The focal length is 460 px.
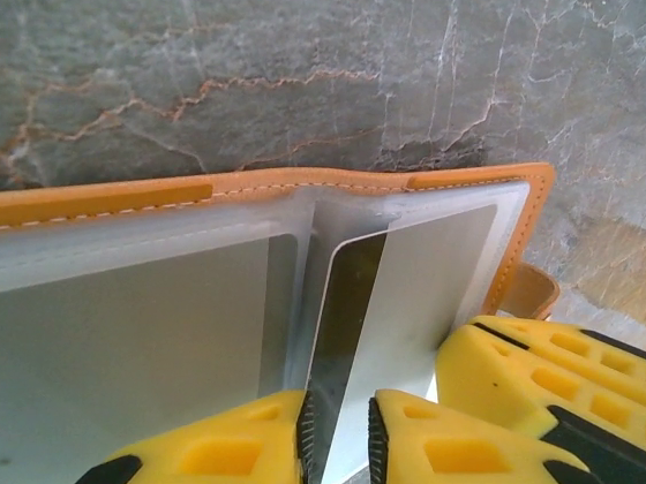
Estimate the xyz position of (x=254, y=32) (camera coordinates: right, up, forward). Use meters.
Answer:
(-0.011, 0.033, 0.072)

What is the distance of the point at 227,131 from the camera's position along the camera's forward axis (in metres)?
0.077

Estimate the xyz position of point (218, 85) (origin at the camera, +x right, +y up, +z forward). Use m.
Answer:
(-0.016, 0.025, 0.072)

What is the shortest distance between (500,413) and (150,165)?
0.090m

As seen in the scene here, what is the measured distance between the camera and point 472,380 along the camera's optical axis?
114mm

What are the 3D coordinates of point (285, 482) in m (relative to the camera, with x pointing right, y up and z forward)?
(-0.005, -0.033, 0.062)

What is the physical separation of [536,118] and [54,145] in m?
0.124

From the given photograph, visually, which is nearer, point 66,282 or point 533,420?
point 66,282

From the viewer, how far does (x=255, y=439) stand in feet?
0.229

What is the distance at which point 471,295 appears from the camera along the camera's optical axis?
131mm

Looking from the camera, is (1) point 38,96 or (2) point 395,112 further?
(2) point 395,112

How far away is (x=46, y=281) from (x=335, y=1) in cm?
6.3

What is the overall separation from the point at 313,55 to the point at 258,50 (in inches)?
0.43

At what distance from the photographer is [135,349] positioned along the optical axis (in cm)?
7.6

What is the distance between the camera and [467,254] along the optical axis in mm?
119

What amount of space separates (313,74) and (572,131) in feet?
0.359

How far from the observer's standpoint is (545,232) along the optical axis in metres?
0.172

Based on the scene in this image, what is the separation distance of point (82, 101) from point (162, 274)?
0.090 ft

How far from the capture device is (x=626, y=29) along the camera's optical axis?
14.0 centimetres

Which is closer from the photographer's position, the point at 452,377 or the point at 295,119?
the point at 295,119

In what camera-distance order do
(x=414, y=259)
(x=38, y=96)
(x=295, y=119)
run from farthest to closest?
(x=414, y=259), (x=295, y=119), (x=38, y=96)

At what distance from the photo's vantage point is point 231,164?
0.080 metres

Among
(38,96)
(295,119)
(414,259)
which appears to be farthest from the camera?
(414,259)
